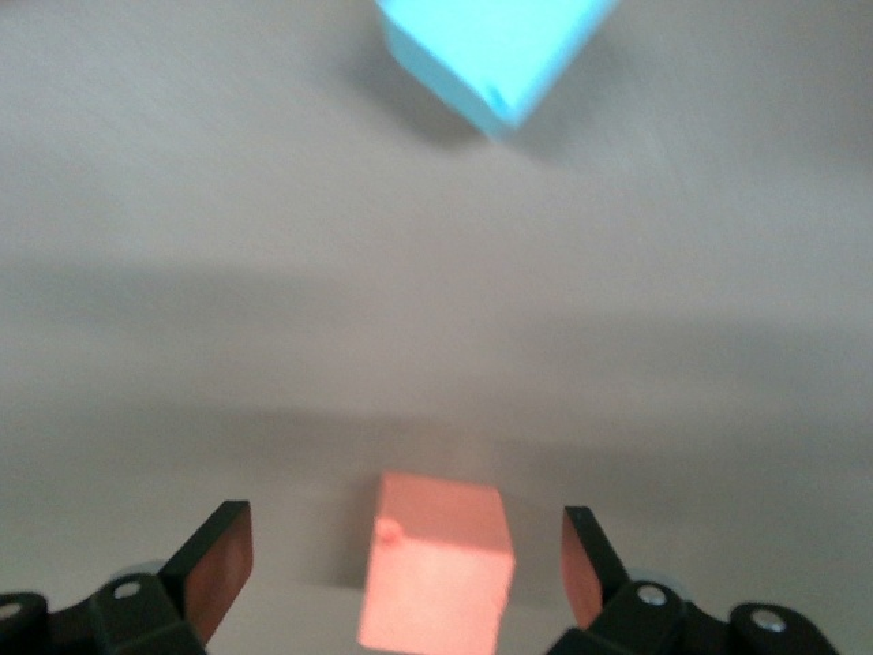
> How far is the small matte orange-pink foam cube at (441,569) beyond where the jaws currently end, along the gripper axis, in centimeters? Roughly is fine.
5 centimeters
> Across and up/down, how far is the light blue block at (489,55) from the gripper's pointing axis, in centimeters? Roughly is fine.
Right: 3 centimeters; up: 15 centimeters
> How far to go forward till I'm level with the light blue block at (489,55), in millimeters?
24 millimeters
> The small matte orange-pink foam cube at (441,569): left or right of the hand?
Right
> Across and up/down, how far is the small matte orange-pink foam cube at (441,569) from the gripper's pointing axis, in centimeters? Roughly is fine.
Right: 1 centimeter, down: 4 centimeters
